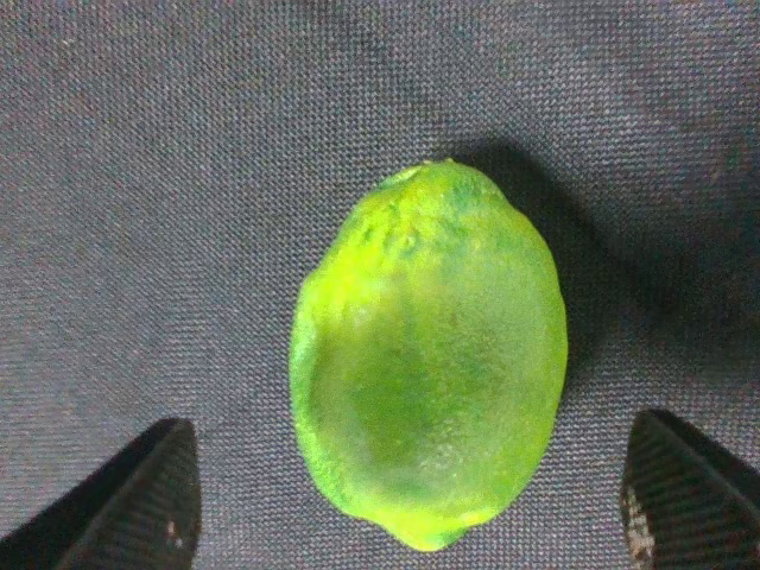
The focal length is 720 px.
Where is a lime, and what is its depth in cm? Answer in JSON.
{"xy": [429, 347], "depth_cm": 14.2}
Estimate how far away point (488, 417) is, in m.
0.14
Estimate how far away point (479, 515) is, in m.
0.15
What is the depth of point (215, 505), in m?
0.21
